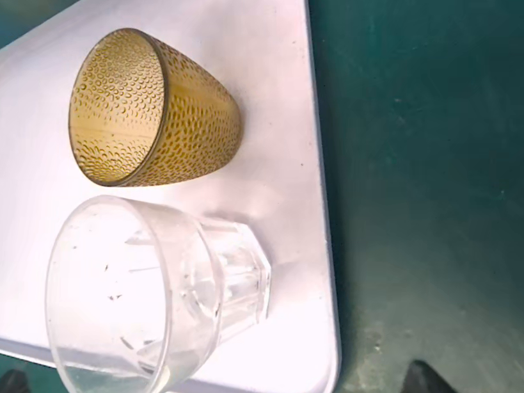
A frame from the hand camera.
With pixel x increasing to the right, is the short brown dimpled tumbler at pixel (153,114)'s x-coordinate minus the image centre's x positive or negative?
Negative.
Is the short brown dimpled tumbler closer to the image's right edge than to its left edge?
No.
